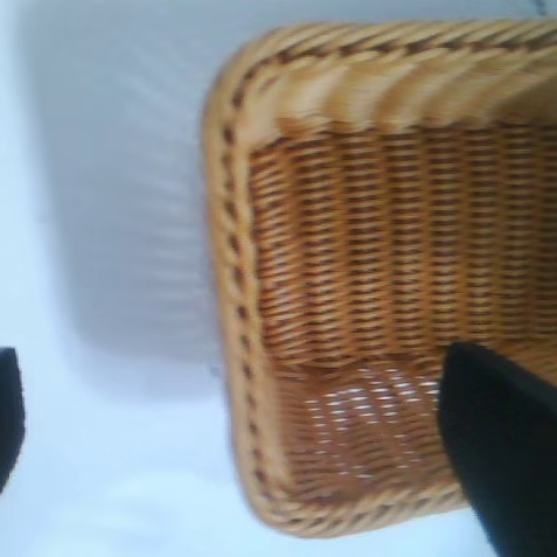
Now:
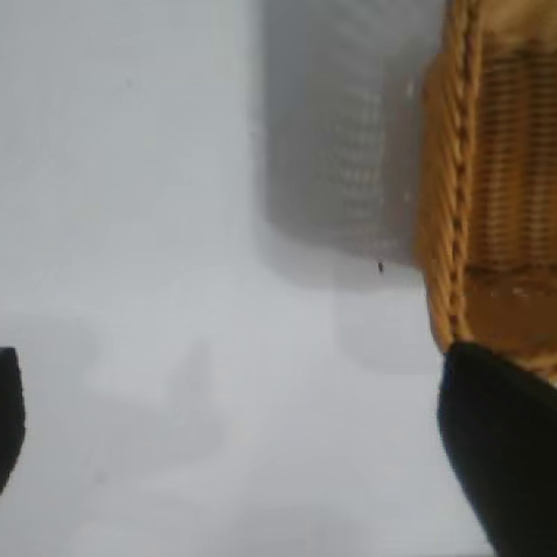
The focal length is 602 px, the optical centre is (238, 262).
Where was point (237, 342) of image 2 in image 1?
[58, 474]
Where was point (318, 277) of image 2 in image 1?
[143, 391]
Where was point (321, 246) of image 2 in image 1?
[142, 358]
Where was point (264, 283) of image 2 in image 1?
[81, 405]
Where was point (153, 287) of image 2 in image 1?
out of view
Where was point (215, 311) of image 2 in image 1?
[27, 444]
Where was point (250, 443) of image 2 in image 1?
out of view
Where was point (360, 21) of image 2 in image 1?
[152, 108]
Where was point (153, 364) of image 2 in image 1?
out of view
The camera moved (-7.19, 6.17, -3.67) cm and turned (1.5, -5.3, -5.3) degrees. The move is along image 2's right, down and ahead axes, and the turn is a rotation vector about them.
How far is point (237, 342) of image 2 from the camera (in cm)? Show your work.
Same point in image 1: (58, 474)
Lens distortion: small
With the camera's turn undone = (58, 474) rotated by (-1.5, 5.3, 5.3) degrees = (97, 472)
Shift in x = 97 - 237 = -140 px
Pixels from centre = 97 - 238 = -141 px
Depth = (focal length · move right - pixels from centre · move ahead) / shift = (602 · (-7.19) - (-141) · (-3.67)) / (-140) = (-4328.38 - 517.47) / (-140) = -4845.85 / (-140) = 34.6 cm
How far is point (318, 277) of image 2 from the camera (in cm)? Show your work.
Same point in image 1: (143, 391)
Lens distortion: small
With the camera's turn undone = (143, 391) rotated by (-1.5, 5.3, 5.3) degrees = (187, 399)
Shift in x = 187 - 318 = -131 px
Pixels from centre = 187 - 238 = -51 px
Depth = (focal length · move right - pixels from centre · move ahead) / shift = (602 · (-7.19) - (-51) · (-3.67)) / (-131) = (-4328.38 - 187.17) / (-131) = -4515.55 / (-131) = 34.5 cm
